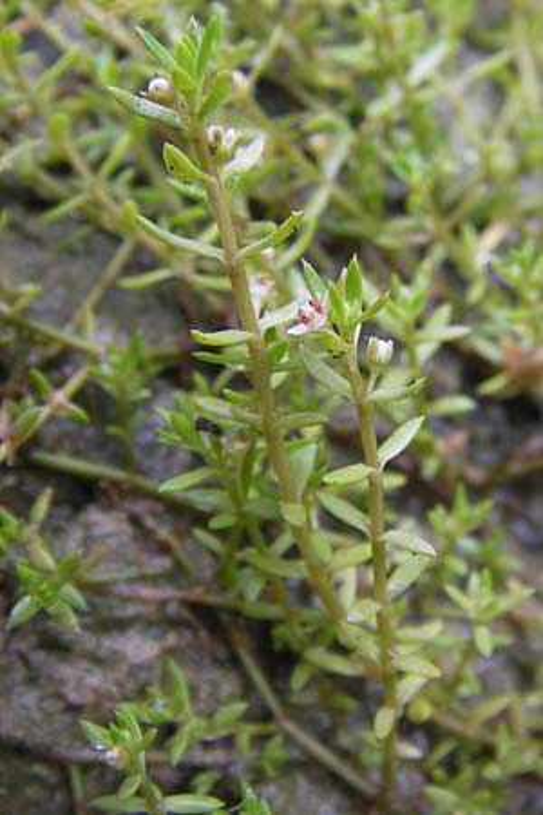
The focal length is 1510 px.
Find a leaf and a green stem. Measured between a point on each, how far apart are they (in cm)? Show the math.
Leaf: at (180, 241), depth ≈ 12.0 cm
Green stem: at (261, 366), depth ≈ 12.1 cm
Gap in the image plane ≈ 1.2 cm
Depth gap = 12.1 - 12.0 = 0.1 cm
Distance = sqrt(gap in the image plane^2 + depth gap^2) = sqrt(1.2^2 + 0.1^2) = 1.2 cm
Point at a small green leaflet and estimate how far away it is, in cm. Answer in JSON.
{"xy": [399, 441], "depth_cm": 12.1}
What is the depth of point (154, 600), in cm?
14.1
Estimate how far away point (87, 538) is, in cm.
14.2
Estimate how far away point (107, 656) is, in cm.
13.7
